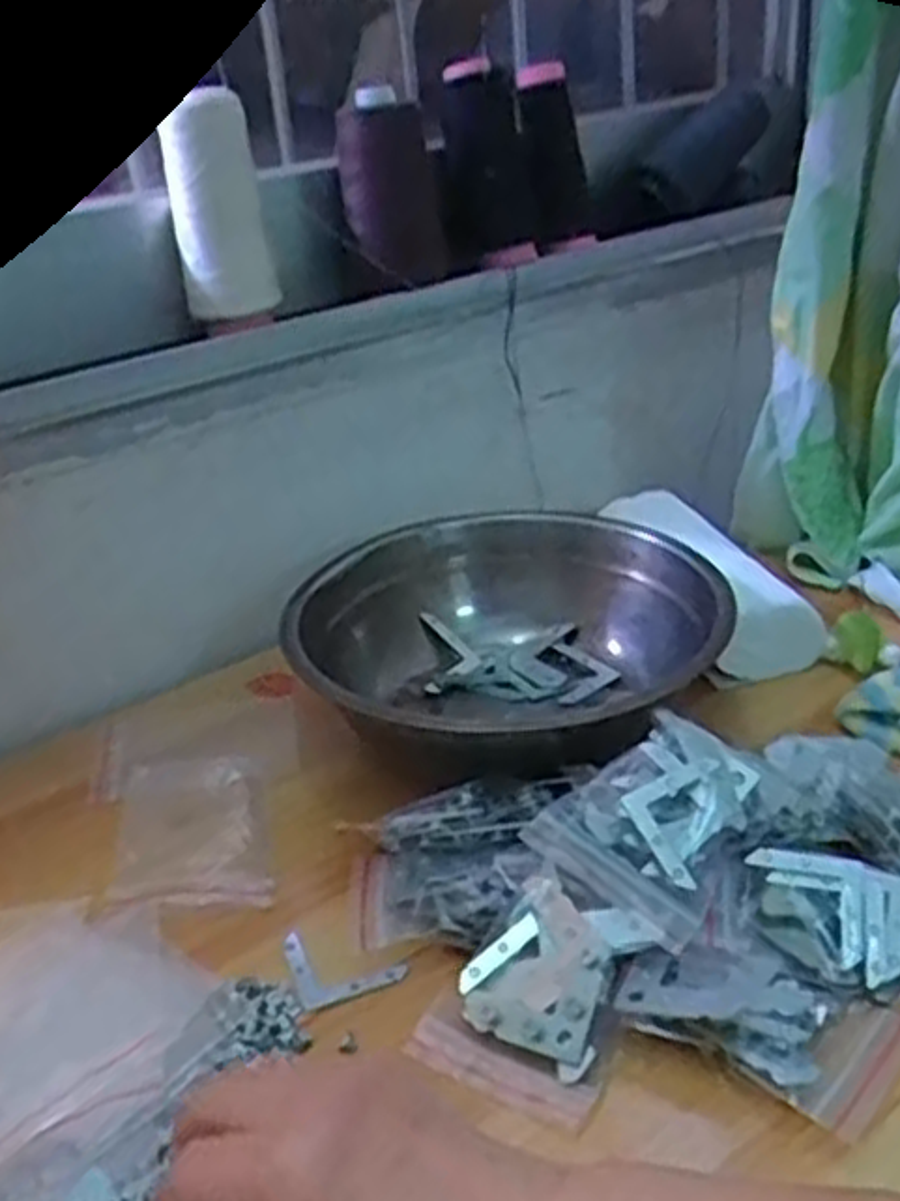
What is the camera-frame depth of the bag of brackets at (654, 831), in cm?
45.7
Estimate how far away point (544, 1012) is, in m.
0.41
